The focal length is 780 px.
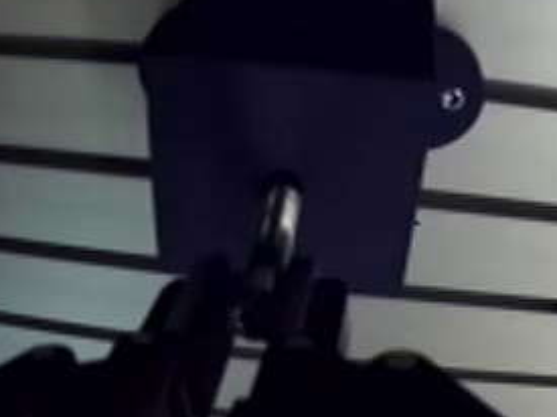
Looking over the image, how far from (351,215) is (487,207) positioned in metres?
0.102

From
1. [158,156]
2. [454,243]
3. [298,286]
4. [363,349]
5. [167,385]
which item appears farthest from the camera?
[363,349]

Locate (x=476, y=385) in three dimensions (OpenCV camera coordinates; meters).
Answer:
(0.094, 0.086, 0.359)

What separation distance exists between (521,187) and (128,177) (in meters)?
0.154

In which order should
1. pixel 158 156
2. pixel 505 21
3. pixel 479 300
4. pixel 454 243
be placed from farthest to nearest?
1. pixel 479 300
2. pixel 454 243
3. pixel 505 21
4. pixel 158 156

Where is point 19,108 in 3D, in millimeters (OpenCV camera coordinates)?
(-103, -39, 293)

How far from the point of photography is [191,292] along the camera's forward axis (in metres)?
0.161

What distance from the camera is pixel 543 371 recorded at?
1.130ft

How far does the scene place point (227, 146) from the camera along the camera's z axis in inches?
8.14

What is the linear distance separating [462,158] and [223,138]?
11.2cm

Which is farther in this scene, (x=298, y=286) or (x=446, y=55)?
(x=446, y=55)

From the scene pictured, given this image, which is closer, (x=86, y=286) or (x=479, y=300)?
(x=479, y=300)

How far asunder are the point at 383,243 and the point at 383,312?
12.2 cm

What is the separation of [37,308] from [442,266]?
0.193 m

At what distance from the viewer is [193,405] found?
15.0 cm

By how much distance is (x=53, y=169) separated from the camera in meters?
0.310

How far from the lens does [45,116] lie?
29.4 cm

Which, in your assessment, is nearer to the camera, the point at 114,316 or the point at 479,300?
the point at 479,300

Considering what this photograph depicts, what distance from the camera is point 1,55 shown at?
28.1cm

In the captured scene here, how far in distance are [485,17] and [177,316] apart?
15.2cm

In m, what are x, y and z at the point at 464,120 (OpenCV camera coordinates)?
(0.063, -0.030, 0.260)

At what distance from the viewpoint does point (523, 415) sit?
0.367 m

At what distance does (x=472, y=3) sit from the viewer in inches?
9.57
